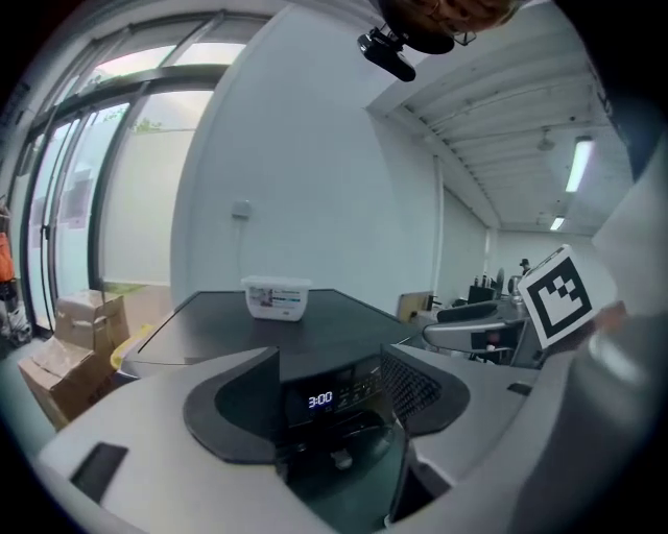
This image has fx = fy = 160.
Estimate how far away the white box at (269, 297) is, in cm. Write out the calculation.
Real size ≈ 14.4 cm
Opposite edges: (246, 296), (307, 300)
Size in the image = √((307 − 246)² + (300 − 296)²) = 61 px
Distance from the camera = focal length × real size ÷ size in the image = 160 × 14.4 ÷ 61 = 37.8 cm
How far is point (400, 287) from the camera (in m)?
1.410
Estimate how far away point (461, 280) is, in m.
2.171
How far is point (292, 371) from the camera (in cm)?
19.9
